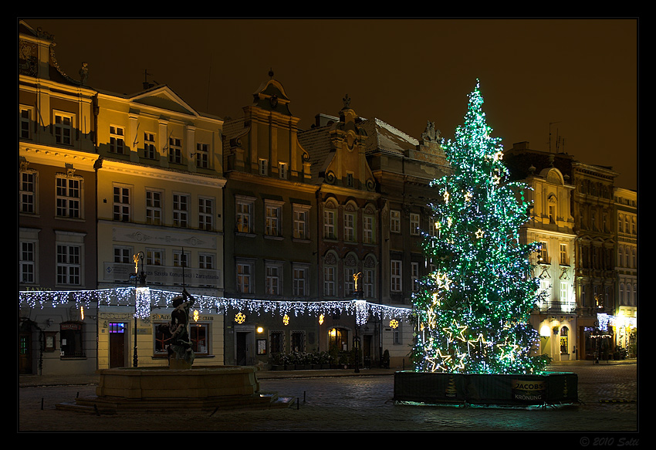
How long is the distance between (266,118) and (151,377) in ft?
95.5

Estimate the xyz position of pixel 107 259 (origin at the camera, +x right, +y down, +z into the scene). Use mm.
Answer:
(-10291, 1622, 42562)

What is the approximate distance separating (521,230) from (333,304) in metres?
18.7

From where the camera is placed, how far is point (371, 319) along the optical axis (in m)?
54.4

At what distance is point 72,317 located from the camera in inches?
1623

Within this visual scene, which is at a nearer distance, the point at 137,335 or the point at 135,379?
the point at 135,379

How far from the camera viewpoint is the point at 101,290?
41656 millimetres

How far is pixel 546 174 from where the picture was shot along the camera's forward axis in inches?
2682

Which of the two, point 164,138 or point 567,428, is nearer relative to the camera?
point 567,428

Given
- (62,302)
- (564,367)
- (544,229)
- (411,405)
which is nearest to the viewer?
(411,405)

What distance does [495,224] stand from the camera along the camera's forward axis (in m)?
27.0

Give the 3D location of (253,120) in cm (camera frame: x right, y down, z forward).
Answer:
(-405, -566, 4953)

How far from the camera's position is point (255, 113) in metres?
49.6

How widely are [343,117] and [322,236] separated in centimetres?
747

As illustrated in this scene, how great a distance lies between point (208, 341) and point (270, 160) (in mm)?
10703

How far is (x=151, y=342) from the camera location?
43750 millimetres

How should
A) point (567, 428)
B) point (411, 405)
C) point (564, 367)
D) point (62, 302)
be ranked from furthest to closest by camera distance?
point (564, 367), point (62, 302), point (411, 405), point (567, 428)

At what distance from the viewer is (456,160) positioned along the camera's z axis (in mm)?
27812

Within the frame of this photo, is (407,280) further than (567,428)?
Yes

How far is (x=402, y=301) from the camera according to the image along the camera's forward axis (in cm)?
5669

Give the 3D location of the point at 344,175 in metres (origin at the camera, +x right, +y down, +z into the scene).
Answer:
(0.99, -2.95, 54.41)

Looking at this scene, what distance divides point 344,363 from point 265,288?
234 inches

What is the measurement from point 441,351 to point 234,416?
7.74m
